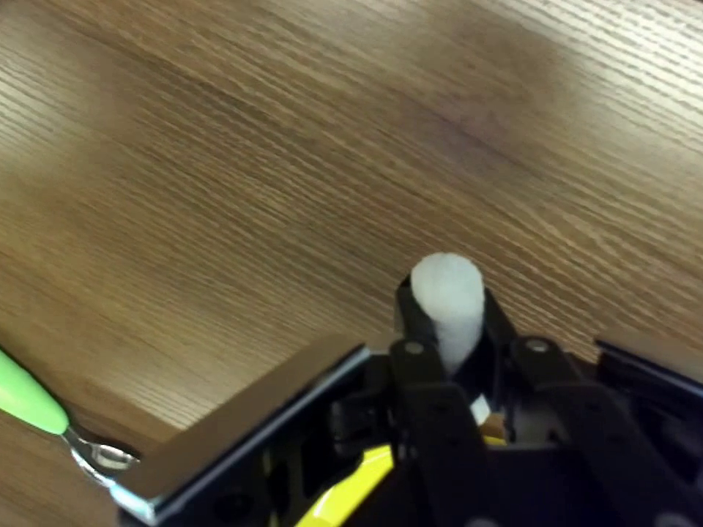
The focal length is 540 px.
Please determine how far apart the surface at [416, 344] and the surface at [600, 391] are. 4.3 cm
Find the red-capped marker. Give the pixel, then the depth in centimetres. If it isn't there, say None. None
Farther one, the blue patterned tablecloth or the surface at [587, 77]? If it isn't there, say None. None
